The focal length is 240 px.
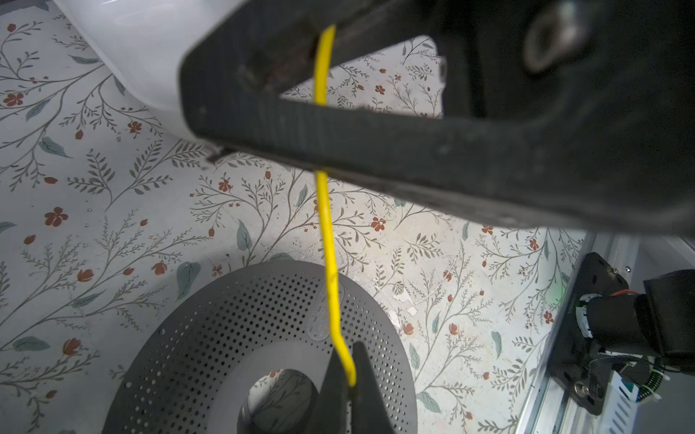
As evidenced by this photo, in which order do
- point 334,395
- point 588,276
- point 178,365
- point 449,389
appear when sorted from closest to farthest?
1. point 334,395
2. point 178,365
3. point 449,389
4. point 588,276

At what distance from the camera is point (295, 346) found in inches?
7.01

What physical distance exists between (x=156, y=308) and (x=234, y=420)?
126 mm

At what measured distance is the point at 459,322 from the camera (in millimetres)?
287

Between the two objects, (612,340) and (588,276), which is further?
(588,276)

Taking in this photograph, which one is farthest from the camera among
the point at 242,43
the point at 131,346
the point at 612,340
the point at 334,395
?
the point at 612,340

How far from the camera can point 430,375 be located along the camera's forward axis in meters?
0.260

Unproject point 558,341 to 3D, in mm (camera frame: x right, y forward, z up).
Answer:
(266, 308, -146)

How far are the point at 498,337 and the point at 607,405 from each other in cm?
16.1

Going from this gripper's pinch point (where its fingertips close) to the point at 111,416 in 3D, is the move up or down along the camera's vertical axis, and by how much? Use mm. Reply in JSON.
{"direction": "down", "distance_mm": 58}

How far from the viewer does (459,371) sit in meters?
0.269

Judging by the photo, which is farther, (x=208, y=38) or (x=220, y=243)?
(x=220, y=243)

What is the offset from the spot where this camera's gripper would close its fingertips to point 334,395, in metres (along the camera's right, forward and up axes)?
(-0.003, -0.026, 0.004)

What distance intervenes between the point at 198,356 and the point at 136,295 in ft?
0.359

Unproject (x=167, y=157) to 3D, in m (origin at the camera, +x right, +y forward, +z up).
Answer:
(-0.196, 0.265, 0.060)

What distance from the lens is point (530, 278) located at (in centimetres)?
33.4

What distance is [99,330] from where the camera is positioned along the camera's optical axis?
20.5cm

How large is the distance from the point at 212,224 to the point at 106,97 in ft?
0.598

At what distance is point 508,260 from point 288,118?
37.8 centimetres

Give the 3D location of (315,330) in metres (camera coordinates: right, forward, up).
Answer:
(-0.024, 0.185, -0.080)

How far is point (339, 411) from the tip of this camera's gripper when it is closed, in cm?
3.1

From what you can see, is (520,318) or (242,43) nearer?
(242,43)

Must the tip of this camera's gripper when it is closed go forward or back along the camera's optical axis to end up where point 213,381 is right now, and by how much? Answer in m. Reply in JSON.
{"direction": "forward", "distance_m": 0.065}

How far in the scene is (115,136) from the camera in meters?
0.258

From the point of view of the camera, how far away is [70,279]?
21.1 centimetres

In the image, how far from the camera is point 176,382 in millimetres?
154

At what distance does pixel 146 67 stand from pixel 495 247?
49.0 centimetres
